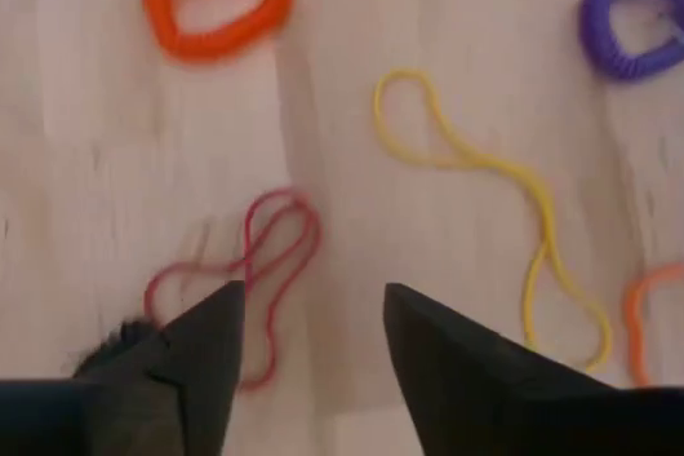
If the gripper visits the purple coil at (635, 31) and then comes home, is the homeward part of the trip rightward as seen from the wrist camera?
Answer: no
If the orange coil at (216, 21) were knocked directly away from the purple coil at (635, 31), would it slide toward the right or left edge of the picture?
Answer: left
